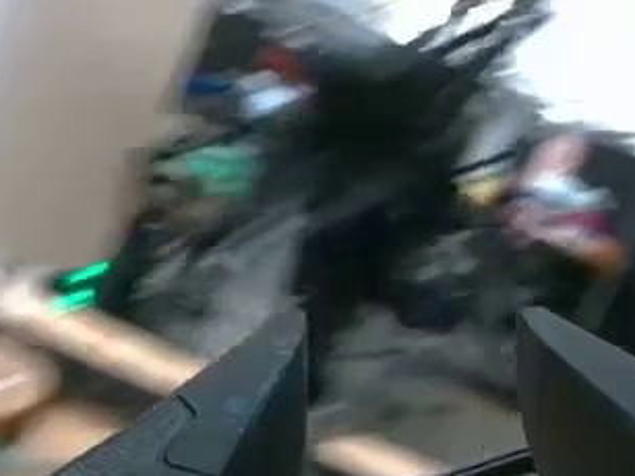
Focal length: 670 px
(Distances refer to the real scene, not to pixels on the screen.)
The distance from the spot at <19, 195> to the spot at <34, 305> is 0.352 m.
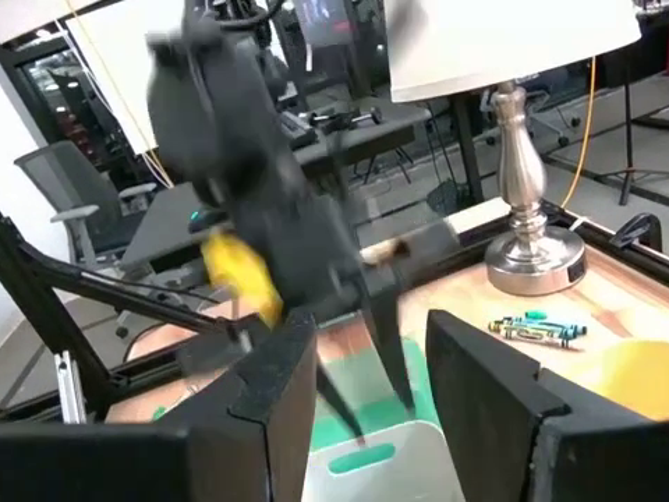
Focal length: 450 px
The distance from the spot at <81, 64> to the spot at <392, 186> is 2.368 m.
